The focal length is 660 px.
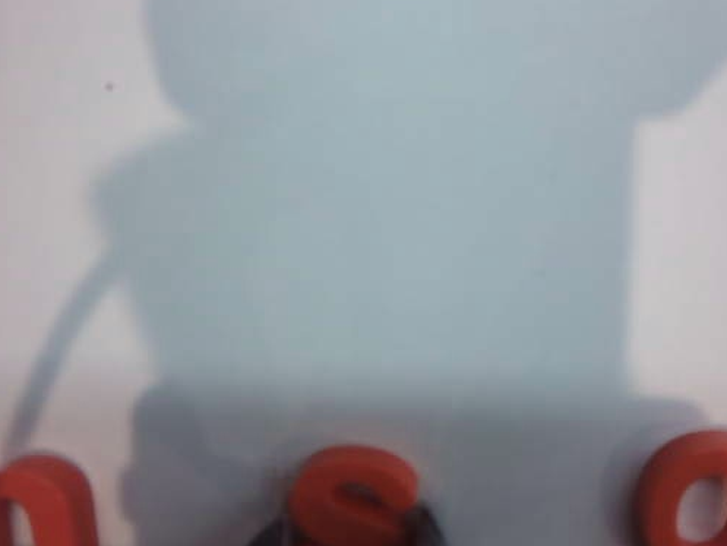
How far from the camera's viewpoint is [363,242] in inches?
3.77

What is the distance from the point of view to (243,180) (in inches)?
3.80

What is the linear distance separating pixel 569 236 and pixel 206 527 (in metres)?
0.071

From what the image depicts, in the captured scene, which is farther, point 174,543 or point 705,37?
point 174,543

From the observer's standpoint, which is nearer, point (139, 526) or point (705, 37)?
point (705, 37)

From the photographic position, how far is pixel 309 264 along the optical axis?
0.319 feet

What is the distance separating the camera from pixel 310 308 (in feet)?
0.323

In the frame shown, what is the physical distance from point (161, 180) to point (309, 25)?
3.1cm

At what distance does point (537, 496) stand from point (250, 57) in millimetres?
76

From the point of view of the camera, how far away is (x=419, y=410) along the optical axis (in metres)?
0.099

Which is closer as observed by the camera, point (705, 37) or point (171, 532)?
point (705, 37)

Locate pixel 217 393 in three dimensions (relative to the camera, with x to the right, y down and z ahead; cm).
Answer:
(-2.2, 1.8, 10.3)

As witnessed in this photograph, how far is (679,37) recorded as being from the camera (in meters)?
0.085

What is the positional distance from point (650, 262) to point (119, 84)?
7.9 cm

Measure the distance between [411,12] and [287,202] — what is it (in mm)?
31

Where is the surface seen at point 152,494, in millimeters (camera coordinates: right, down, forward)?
(-32, 34, 107)

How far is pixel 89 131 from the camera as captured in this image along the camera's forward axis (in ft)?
0.323

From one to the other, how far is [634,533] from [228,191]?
3.07 inches

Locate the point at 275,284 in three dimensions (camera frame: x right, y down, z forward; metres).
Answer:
(-0.013, 0.002, 0.099)

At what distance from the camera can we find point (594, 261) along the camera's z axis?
0.300 ft

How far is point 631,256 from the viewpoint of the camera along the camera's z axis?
91 millimetres
